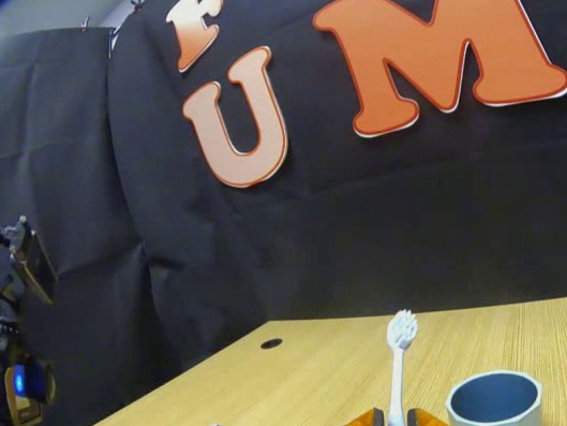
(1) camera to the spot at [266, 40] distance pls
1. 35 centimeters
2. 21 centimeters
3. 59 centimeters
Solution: 3.
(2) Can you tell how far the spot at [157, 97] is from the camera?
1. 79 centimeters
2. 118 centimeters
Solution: 1.
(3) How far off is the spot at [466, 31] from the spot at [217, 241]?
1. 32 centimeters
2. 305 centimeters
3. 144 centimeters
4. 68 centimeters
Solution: 4.
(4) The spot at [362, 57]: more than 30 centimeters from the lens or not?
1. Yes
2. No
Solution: 1.
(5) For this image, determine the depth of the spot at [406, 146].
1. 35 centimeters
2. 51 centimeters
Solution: 2.
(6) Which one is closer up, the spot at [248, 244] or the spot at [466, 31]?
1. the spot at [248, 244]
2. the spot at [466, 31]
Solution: 2.
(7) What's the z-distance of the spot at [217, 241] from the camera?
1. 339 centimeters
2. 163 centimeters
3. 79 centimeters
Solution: 3.
